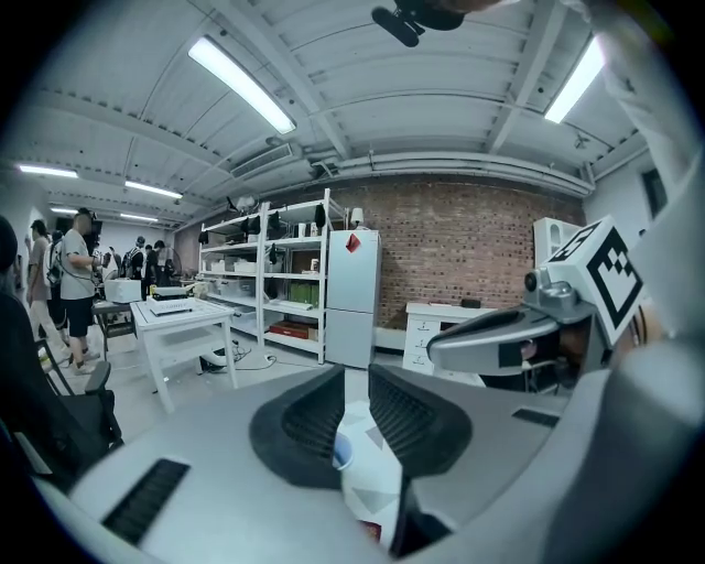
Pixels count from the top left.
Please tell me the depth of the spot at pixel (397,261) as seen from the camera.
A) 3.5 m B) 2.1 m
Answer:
B) 2.1 m
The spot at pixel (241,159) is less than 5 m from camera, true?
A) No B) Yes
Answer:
B) Yes
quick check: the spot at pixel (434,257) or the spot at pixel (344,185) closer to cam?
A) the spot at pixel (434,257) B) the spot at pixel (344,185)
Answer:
A) the spot at pixel (434,257)
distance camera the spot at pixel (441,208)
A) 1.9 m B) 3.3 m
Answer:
A) 1.9 m
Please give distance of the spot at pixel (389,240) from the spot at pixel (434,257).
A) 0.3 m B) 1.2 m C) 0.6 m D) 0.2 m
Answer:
C) 0.6 m
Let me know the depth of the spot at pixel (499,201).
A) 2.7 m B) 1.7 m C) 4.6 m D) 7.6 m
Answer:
B) 1.7 m
